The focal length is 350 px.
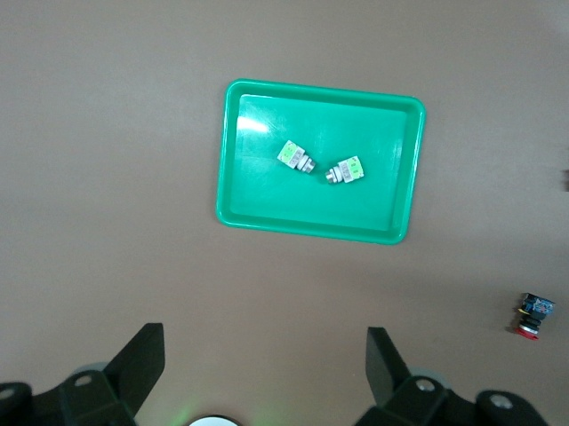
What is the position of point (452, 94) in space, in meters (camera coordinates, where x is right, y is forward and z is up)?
(0.283, 0.588, 0.211)

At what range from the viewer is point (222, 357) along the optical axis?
679mm

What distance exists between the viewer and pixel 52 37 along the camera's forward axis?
593 mm

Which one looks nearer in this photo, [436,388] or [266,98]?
[436,388]

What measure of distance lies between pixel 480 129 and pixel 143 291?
26.98 inches

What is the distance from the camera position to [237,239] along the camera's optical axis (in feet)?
2.101

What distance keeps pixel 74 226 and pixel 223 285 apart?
0.993 feet

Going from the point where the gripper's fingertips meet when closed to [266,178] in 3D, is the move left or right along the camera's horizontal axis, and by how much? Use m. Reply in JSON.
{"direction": "left", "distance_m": 0.028}

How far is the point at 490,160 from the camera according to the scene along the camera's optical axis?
604mm

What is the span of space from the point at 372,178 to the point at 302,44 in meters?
0.260

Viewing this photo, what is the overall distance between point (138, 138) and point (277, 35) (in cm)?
30.4

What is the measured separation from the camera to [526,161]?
602 mm

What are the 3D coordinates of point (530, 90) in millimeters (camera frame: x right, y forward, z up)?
(415, 583, 215)

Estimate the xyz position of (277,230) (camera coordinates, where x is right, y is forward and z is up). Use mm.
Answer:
(-17, 612, -24)

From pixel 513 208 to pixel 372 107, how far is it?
0.313m

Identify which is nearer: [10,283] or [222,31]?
[222,31]

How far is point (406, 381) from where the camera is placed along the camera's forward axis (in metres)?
0.111

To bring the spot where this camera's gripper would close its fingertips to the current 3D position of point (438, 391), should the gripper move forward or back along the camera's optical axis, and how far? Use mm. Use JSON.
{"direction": "back", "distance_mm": 62}

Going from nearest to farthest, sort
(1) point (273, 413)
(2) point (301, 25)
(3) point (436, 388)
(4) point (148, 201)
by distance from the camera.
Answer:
(3) point (436, 388) < (2) point (301, 25) < (4) point (148, 201) < (1) point (273, 413)

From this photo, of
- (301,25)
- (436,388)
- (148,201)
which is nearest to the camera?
(436,388)

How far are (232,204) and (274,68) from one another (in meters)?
0.248

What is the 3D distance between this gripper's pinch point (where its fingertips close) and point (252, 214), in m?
0.476

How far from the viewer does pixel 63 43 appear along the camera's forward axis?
1.949 ft

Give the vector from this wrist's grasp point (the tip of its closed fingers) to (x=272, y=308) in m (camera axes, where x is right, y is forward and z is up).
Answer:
(-0.018, 0.495, -0.113)

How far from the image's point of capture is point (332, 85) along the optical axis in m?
0.592

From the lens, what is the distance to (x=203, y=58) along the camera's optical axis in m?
0.592

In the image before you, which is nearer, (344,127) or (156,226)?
(344,127)
